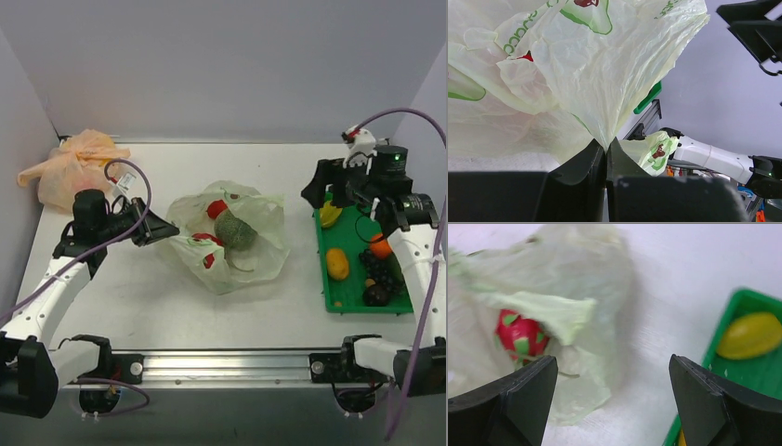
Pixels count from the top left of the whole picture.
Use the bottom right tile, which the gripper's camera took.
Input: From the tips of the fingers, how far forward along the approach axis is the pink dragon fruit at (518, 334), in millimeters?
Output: Around 167 millimeters.
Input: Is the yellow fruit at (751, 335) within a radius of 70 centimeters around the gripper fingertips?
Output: Yes.
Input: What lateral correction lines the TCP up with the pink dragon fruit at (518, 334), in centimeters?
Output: Left: 15.8 centimeters.
